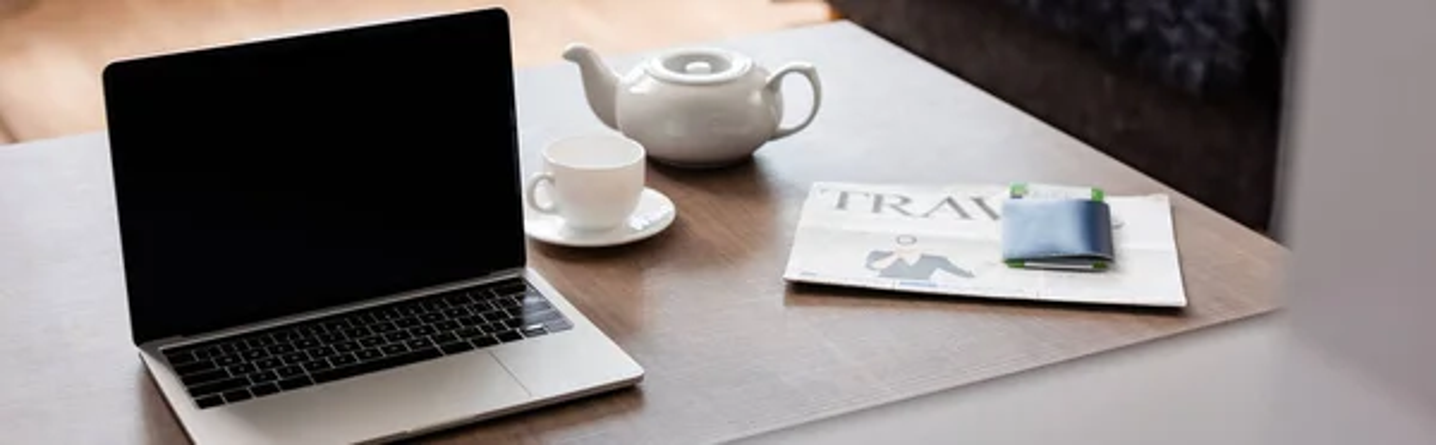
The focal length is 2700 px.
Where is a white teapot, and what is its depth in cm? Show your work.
Position in the image: (692, 104)
Opposite edges: (585, 92), (817, 113)
Size in pixels = √((817 - 585)² + (113 - 92)²) = 233 px
True size ≈ 20.9 cm
Distance = focal length · true size / size in pixels = 2700 · 20.9 / 233 = 242.2 cm
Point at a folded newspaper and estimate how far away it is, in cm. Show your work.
Position in the image: (970, 245)
Opposite edges: (798, 230), (1181, 269)
Size in pixels = √((1181 - 798)² + (269 - 230)²) = 385 px
True size ≈ 31.9 cm
Distance = focal length · true size / size in pixels = 2700 · 31.9 / 385 = 223.7 cm
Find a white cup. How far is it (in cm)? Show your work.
Position in the image: (589, 180)
Opposite edges: (527, 194), (642, 171)
Size in pixels = √((642 - 527)² + (194 - 171)²) = 117 px
True size ≈ 9.8 cm
Distance = focal length · true size / size in pixels = 2700 · 9.8 / 117 = 226.2 cm
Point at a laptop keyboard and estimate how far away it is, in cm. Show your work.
Position in the image: (362, 340)
Opposite edges: (180, 379), (554, 307)
Size in pixels = √((554 - 180)² + (379 - 307)²) = 381 px
True size ≈ 28.9 cm
Distance = focal length · true size / size in pixels = 2700 · 28.9 / 381 = 204.8 cm
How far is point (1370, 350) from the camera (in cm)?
94.1
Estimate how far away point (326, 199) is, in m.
2.107
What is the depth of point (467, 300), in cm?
212.8
